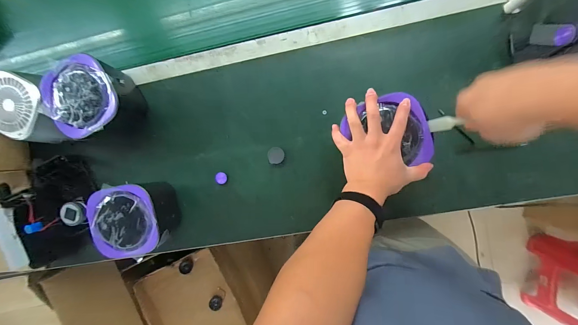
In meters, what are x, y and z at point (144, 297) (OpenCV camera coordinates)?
(-0.516, 0.482, 0.881)

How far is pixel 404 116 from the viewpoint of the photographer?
406mm

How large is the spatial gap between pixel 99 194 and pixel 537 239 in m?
1.851

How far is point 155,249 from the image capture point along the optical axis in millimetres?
484

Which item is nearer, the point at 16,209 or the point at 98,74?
the point at 98,74

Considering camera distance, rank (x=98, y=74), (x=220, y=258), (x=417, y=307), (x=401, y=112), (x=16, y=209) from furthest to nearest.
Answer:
(x=220, y=258) → (x=16, y=209) → (x=98, y=74) → (x=401, y=112) → (x=417, y=307)

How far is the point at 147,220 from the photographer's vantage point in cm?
47.0

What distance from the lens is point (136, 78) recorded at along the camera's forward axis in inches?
21.86

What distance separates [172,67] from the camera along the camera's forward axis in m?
0.551

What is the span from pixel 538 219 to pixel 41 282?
6.540 feet

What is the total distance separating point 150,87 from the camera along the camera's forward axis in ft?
1.827

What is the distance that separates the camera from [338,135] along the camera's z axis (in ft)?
1.402

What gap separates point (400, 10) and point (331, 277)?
529 mm

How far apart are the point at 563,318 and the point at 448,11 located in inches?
62.05

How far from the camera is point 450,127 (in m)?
0.382

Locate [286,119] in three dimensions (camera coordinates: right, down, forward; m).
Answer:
(-0.006, -0.096, 0.550)

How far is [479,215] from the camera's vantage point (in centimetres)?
134.2

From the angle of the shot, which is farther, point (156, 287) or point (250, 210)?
point (156, 287)

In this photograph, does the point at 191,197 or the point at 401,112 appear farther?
the point at 191,197

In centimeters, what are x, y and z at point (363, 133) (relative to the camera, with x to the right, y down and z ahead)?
(12.4, -4.7, 40.9)

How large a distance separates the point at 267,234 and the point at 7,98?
1.947ft

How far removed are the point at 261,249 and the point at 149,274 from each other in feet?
1.346

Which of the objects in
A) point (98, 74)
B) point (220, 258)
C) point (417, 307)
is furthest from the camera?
point (220, 258)
